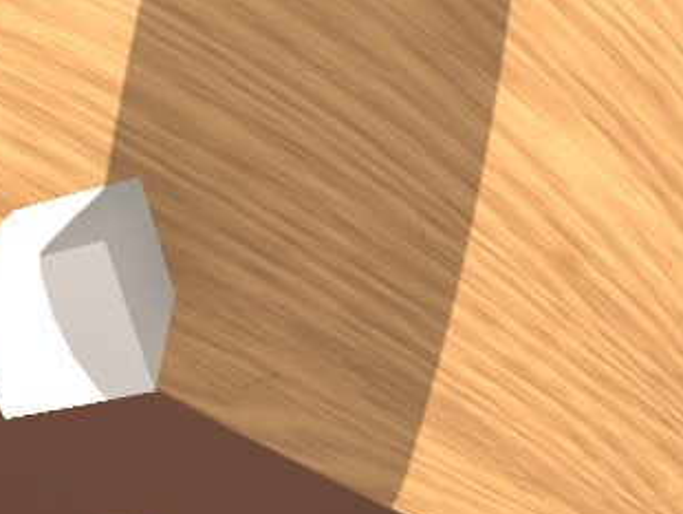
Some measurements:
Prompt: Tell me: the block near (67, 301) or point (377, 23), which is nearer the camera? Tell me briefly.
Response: The block near (67, 301).

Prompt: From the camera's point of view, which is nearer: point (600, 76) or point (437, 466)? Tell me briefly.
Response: That's point (600, 76).

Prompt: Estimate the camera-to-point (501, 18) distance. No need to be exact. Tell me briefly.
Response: Roughly 0.12m.

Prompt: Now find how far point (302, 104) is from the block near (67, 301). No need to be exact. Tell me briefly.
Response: Approximately 0.06m.

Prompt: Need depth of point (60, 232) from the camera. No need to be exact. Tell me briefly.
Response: Around 0.10m.

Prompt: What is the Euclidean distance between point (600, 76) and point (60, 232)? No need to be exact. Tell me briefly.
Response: I'd say 0.11m.

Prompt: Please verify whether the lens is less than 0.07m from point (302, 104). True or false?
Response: false

